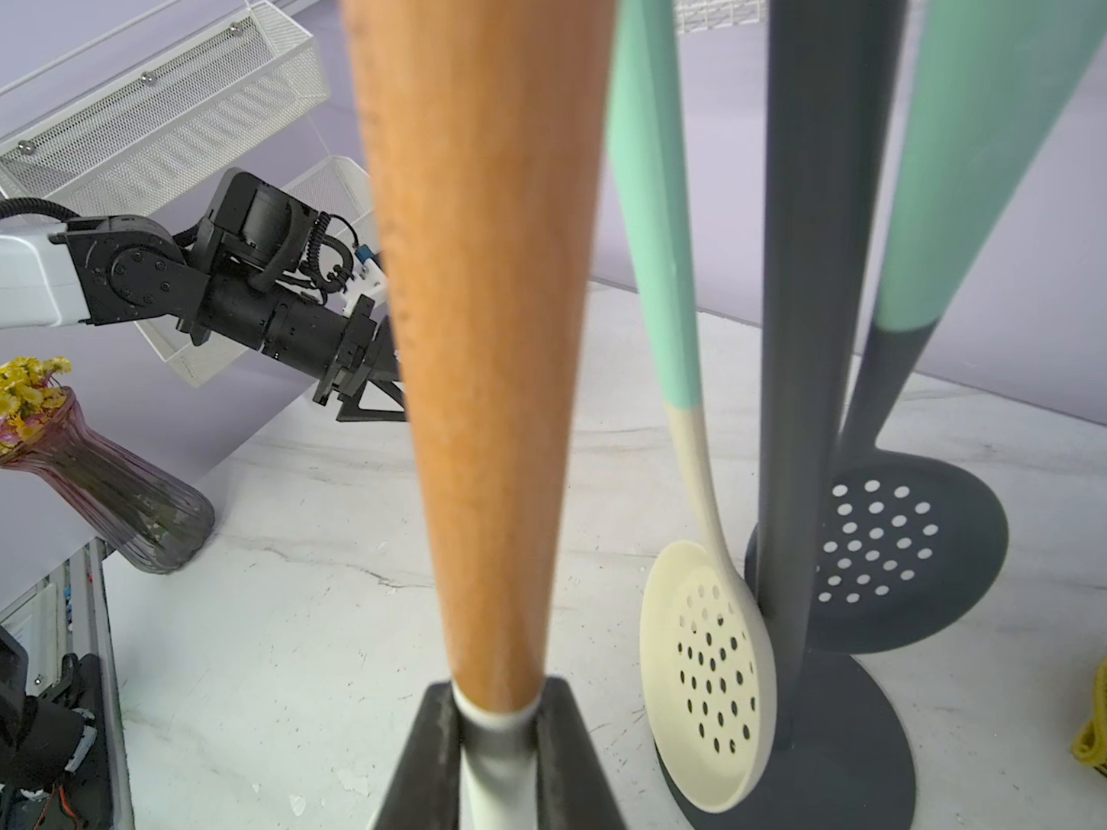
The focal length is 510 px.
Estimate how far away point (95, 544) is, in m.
0.728
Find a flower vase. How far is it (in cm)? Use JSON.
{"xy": [143, 509], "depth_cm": 59.2}
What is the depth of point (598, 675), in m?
0.377
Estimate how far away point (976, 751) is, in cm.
28.3
